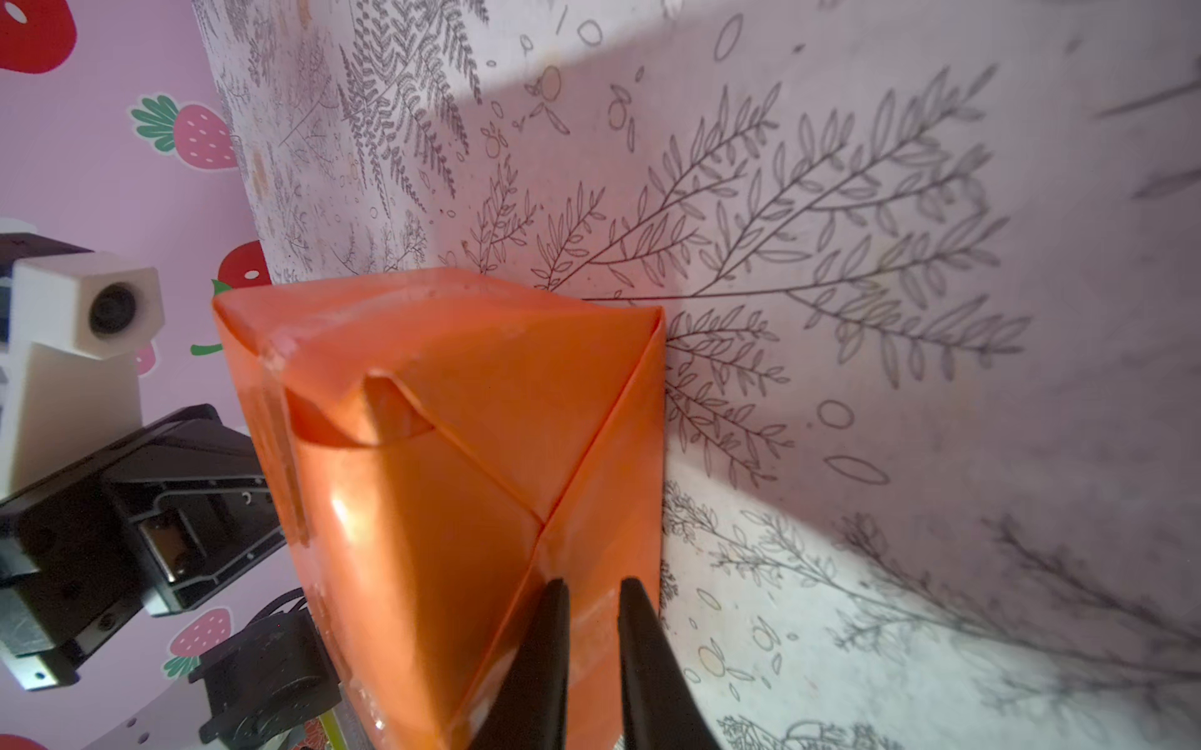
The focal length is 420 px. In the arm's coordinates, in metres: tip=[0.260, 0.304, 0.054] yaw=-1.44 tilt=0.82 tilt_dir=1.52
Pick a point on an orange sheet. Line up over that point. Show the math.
Orange sheet: pixel (498, 480)
Going straight down, the gripper lands at: (589, 605)
Gap right in the picture ≈ -0.006 m
Gap up in the picture ≈ 0.035 m
Picture right, in the arm's axes = (cos(yaw), sin(yaw)) = (cos(-1.44), sin(-1.44)) = (0.130, -0.991)
Picture up, in the arm's axes = (-sin(yaw), cos(yaw)) = (0.991, 0.130)
Move = gap right × picture right + gap up × picture up = -0.006 × (0.130, -0.991) + 0.035 × (0.991, 0.130) = (0.034, 0.010) m
New position = tip + move = (0.260, 0.304) + (0.034, 0.010) = (0.294, 0.314) m
Length of the move = √(0.034² + 0.010²) = 0.035 m
Lined up before moving (within 0.02 m)? 0.035 ≥ 0.02, so no
